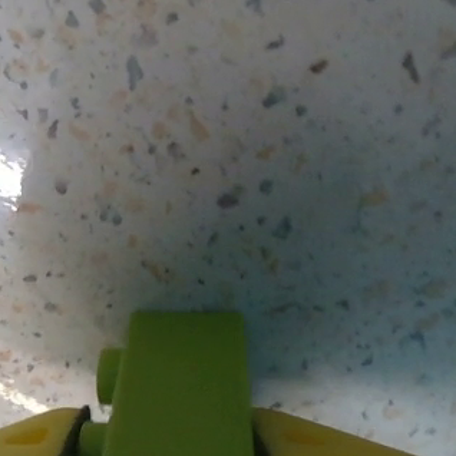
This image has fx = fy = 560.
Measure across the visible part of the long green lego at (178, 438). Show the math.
Real size ≈ 2.4 cm
Edge pixels: (81, 438), (253, 438)
Size in pixels = 253 − 81 = 172 px
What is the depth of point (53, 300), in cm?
9.7
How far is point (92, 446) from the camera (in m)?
0.08
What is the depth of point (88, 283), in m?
0.09
